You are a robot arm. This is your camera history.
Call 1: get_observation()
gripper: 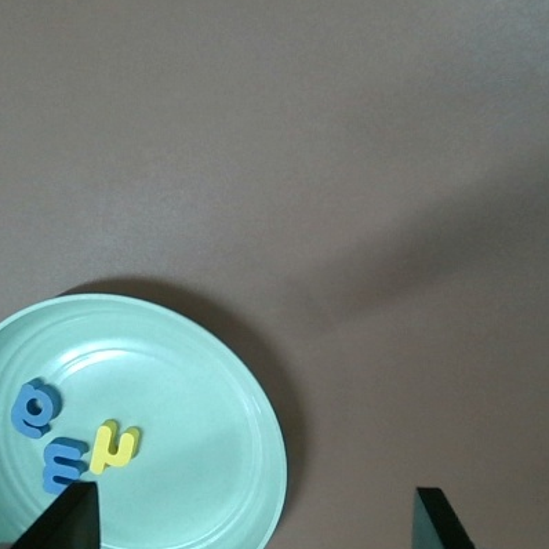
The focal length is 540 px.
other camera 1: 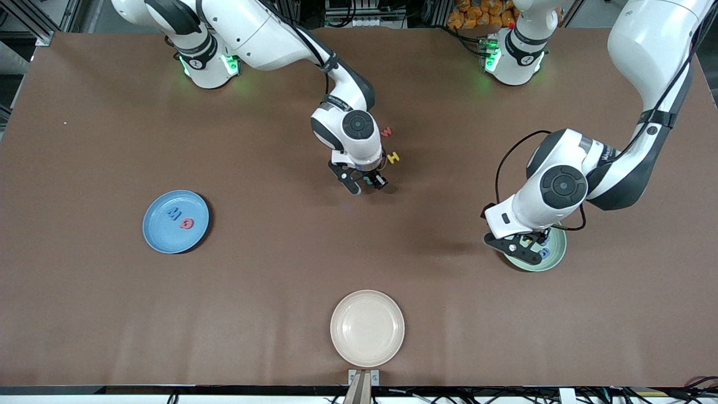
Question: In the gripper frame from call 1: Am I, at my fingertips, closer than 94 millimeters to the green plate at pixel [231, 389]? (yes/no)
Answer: no

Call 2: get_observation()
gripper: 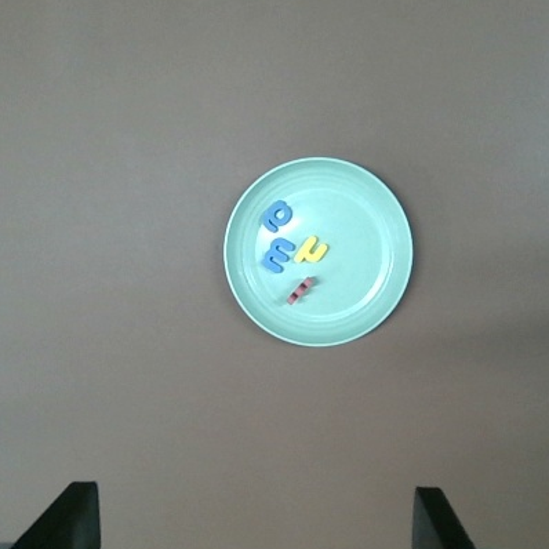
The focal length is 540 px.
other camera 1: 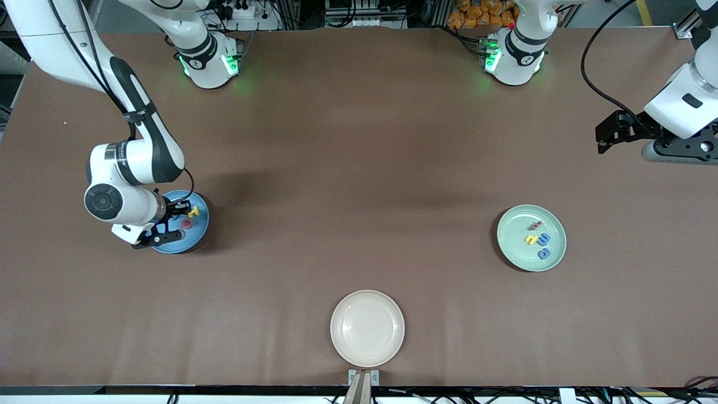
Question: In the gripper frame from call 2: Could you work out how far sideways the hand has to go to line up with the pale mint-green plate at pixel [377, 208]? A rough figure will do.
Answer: 100 millimeters right

